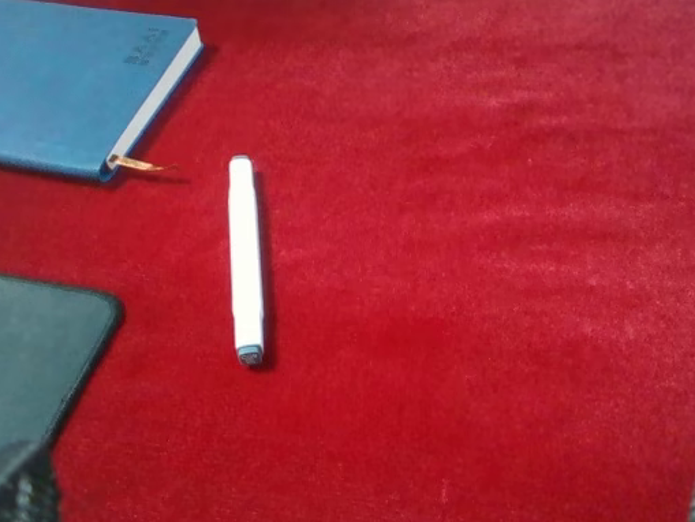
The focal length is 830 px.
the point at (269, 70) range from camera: 23.8 in
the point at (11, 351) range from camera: 17.9 in
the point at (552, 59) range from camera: 23.0 in
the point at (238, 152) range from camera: 21.6 in
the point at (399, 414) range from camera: 16.2 in
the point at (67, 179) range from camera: 21.4 in
